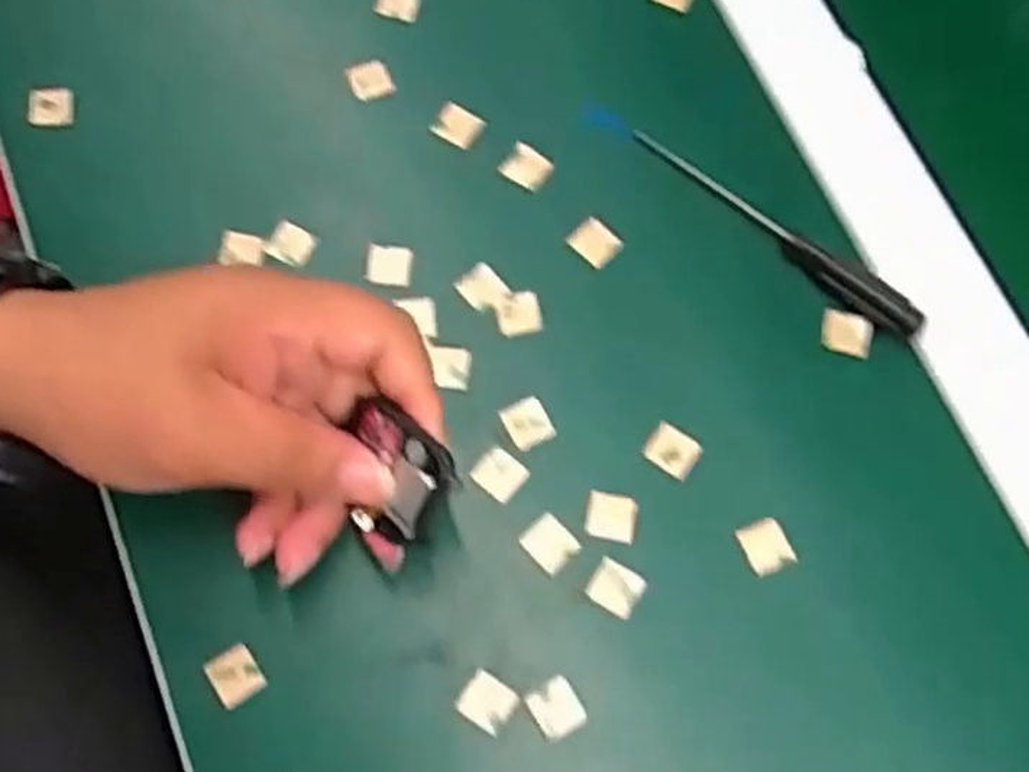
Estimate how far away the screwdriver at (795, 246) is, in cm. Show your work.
Opposite edges: (633, 139), (924, 322)
Real size parallel to the image plane ≈ 13.2 cm
Size in pixels = √((924 - 633)² + (322 - 139)²) = 344 px
Focal length ≈ 1010 px
Depth = focal length · real size / size in pixels = 1010 · 13.2 / 344 = 38.8 cm
